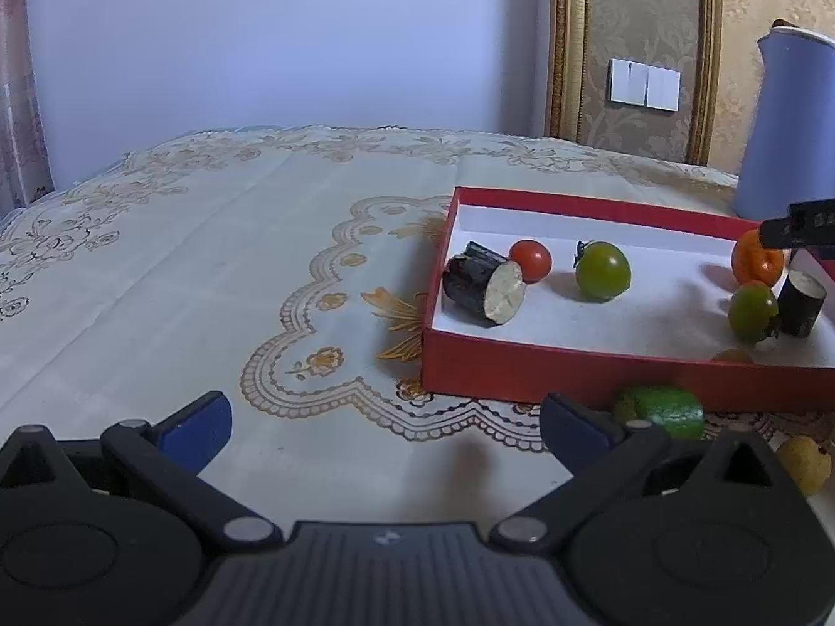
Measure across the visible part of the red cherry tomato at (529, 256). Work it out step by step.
Real size ≈ 2.7 cm
Edge pixels: (519, 241), (543, 277)
Size in the image = √((543 − 519)² + (277 − 241)²) = 43 px
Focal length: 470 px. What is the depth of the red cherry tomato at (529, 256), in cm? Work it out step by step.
Depth = focal length × real size / size in the image = 470 × 2.7 / 43 = 29.5 cm
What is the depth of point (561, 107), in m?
0.827
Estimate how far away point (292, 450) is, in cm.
17.4
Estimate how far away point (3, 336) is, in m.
0.230
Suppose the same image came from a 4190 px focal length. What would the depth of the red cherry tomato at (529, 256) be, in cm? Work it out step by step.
Depth = focal length × real size / size in the image = 4190 × 2.7 / 43 = 263.1 cm
